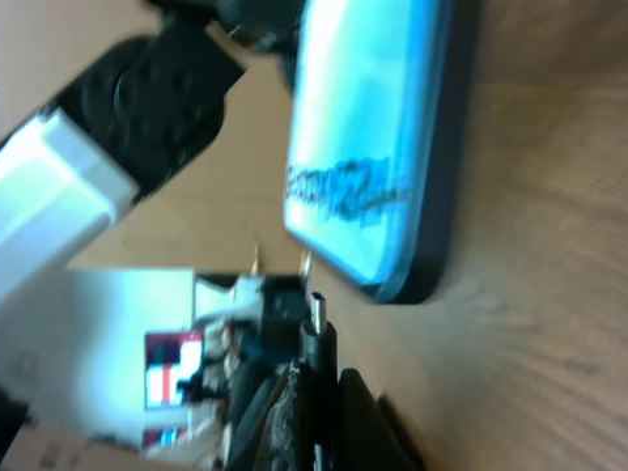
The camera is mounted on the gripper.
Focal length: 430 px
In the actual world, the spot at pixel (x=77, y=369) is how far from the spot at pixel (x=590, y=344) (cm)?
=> 397.5
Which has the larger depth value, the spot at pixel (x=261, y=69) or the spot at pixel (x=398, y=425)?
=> spot at pixel (x=261, y=69)
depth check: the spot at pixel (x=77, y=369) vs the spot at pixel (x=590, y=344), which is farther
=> spot at pixel (x=77, y=369)
